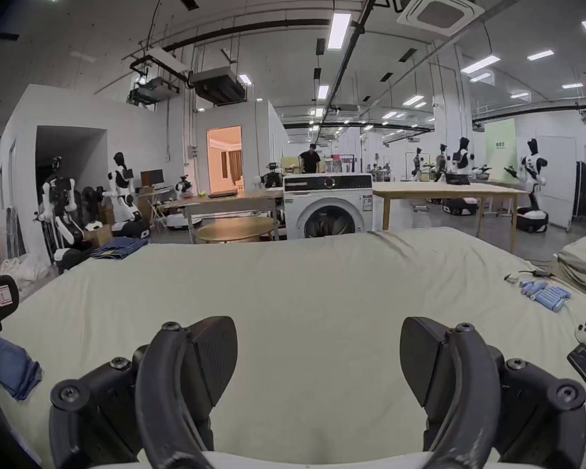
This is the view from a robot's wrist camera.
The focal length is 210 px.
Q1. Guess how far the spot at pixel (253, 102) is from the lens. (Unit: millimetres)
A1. It's about 5449 mm away.

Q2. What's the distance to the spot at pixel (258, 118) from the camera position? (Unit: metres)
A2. 5.597 m.

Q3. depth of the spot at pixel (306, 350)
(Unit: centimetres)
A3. I'd estimate 34.8 cm.

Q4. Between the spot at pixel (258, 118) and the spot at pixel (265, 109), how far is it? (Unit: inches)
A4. 13.5 in or so.

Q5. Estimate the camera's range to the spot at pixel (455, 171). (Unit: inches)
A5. I'd estimate 129.6 in.

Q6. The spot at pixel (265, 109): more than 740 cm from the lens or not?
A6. No.

